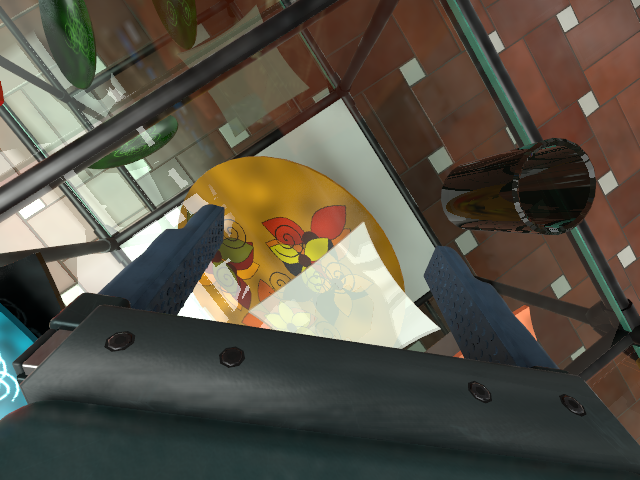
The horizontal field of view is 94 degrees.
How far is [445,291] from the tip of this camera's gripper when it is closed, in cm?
5.9

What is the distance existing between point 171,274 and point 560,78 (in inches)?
48.54

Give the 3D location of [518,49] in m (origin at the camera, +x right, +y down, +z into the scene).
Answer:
(0.588, -0.564, 0.877)

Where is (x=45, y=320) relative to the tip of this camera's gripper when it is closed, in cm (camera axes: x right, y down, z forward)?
(-18.1, 5.0, 3.7)

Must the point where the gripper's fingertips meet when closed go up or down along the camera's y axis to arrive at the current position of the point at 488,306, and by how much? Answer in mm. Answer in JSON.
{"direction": "down", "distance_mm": 23}

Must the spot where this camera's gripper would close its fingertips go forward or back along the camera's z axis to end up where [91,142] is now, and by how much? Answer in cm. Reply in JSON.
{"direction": "forward", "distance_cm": 4.1}

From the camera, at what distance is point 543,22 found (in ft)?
2.90

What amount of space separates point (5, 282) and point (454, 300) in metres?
0.26

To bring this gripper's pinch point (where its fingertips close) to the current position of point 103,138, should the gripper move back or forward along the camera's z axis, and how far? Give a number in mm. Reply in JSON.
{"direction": "forward", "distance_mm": 42}

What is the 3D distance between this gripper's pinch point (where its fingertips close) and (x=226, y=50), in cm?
15.6

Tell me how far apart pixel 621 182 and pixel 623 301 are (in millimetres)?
1025

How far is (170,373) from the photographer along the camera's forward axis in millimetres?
52

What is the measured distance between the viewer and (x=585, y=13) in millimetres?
900

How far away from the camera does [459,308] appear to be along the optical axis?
4.77 inches

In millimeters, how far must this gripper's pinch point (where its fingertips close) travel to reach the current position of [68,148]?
183

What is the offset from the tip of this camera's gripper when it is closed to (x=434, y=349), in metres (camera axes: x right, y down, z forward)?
(0.085, 0.084, 0.079)

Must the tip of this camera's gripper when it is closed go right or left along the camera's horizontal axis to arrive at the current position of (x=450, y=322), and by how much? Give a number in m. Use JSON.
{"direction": "right", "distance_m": 0.050}

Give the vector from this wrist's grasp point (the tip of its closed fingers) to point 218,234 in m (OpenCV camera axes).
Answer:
(-0.053, -0.004, -0.012)

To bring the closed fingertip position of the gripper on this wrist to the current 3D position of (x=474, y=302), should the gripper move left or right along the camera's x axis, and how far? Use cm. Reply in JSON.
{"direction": "right", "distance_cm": 5.4}

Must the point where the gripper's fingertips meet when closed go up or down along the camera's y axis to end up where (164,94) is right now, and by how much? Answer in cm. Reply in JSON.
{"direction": "up", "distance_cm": 9.9}
